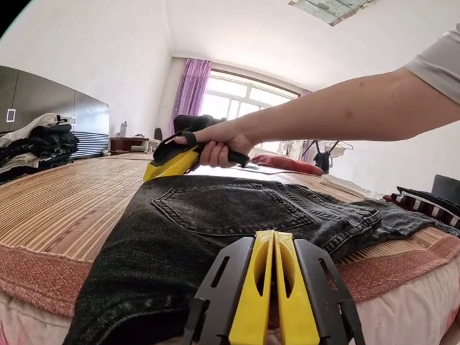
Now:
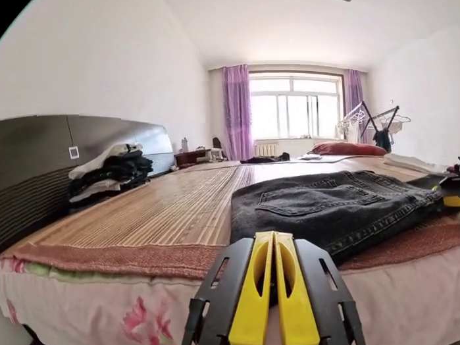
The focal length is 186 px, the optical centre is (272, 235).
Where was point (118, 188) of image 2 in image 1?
[36, 165]
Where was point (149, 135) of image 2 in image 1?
[90, 112]
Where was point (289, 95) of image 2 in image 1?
[243, 101]
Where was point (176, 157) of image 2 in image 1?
[111, 140]
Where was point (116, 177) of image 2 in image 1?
[37, 152]
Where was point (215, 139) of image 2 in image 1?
[157, 129]
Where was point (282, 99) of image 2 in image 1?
[235, 104]
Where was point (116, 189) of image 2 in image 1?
[34, 166]
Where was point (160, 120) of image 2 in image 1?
[106, 97]
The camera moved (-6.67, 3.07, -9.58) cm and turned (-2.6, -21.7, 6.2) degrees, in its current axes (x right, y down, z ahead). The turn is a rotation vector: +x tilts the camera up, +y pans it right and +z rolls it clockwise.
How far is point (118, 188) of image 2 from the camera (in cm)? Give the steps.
Same point in image 1: (36, 165)
Lens distortion: too large to triangulate
Depth by eye ~ 106.6 cm
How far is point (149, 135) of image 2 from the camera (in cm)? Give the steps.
Same point in image 1: (90, 112)
Lens distortion: too large to triangulate
Depth by eye ~ 246.6 cm
